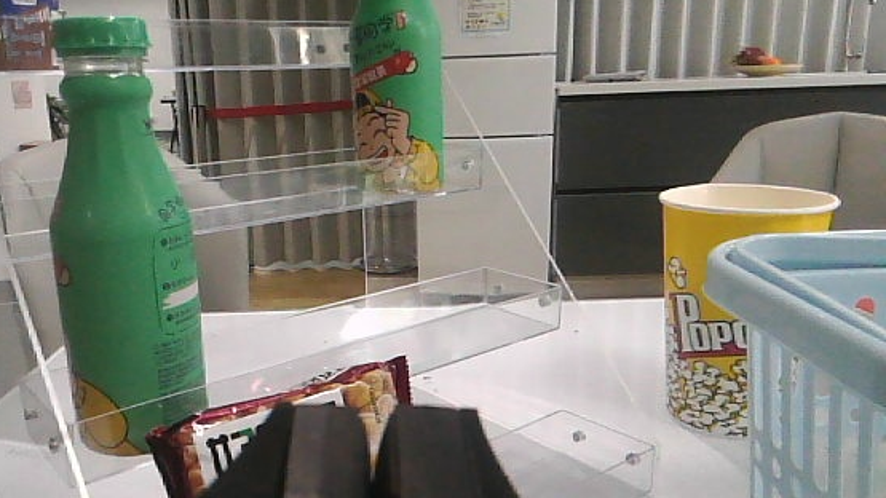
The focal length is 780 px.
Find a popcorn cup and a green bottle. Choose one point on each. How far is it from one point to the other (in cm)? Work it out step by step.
Popcorn cup: at (704, 288), depth: about 37.3 cm
Green bottle: at (123, 248), depth: about 35.7 cm
Gap in the image plane: about 27.1 cm
Depth gap = 37.3 - 35.7 = 1.6 cm
Straight-line distance = sqrt(gap in the image plane^2 + depth gap^2) = sqrt(27.1^2 + 1.6^2) = 27.1 cm
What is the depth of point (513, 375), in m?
0.734
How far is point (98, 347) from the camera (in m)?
0.369
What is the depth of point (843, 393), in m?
0.298
